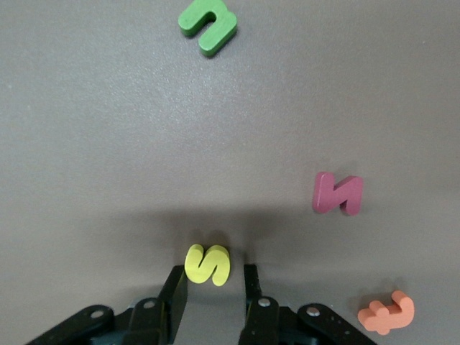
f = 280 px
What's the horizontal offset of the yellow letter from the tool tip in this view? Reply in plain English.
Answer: For the yellow letter: 0.007 metres to the left.
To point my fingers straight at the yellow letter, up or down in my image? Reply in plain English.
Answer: Up, as the camera sees it.
